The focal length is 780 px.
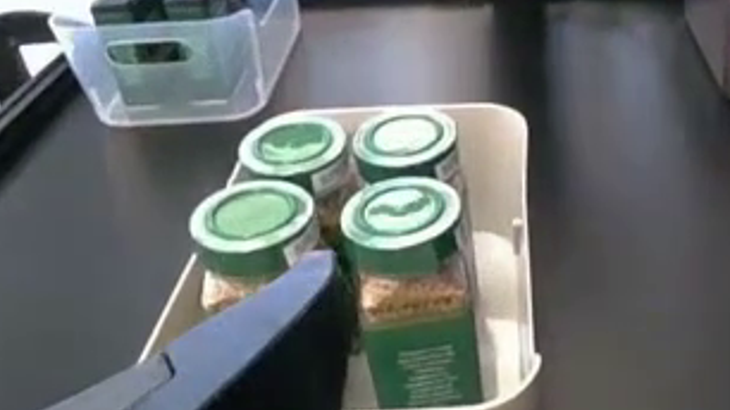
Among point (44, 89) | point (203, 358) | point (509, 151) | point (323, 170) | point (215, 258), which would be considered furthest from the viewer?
point (44, 89)

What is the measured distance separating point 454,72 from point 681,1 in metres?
0.25

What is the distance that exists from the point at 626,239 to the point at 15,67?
0.55m

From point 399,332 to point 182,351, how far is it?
21.5cm

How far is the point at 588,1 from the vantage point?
703 mm

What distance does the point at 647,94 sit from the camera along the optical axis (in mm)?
548

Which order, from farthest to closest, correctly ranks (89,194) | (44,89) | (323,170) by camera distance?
(44,89) > (89,194) > (323,170)

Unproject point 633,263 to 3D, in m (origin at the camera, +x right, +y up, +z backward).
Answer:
(0.146, -0.032, -0.406)

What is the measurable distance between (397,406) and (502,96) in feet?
1.05

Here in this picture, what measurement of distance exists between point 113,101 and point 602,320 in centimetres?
39.1

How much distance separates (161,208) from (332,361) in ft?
1.43

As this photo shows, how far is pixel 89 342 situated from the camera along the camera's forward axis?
0.42 m

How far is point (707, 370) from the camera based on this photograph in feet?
1.12

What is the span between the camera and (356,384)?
35.5 cm

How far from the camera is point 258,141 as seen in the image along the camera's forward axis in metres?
0.34

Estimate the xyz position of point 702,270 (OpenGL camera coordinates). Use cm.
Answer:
(18.0, -3.6, -39.3)

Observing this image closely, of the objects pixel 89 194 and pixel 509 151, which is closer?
pixel 509 151

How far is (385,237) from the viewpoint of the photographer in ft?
0.89

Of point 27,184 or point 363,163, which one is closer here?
point 363,163

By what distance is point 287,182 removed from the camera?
30.6 centimetres

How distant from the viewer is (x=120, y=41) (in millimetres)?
559

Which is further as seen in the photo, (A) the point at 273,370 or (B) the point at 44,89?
(B) the point at 44,89

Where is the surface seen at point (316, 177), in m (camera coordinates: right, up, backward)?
(-0.018, 0.011, -0.318)
